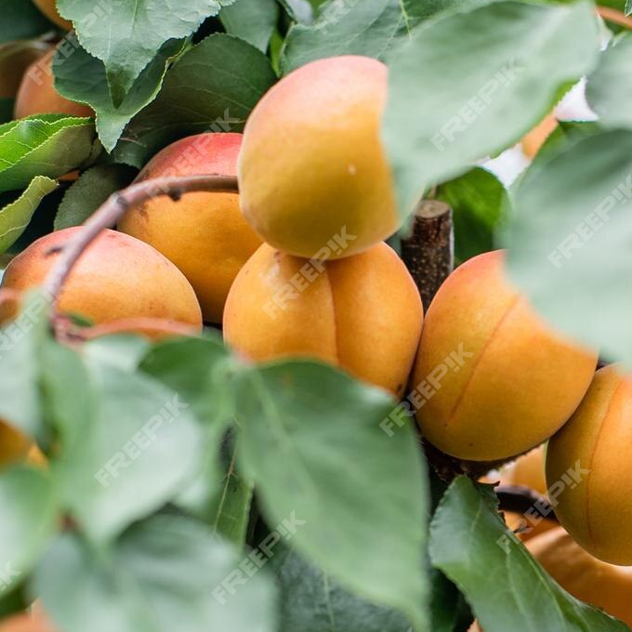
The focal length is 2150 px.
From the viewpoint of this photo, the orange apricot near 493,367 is 56 cm away.
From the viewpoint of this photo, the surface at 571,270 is 40 cm away.
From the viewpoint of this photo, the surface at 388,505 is 43 cm away.
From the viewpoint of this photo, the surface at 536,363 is 56 cm away.
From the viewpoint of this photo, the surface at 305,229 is 53 cm away.
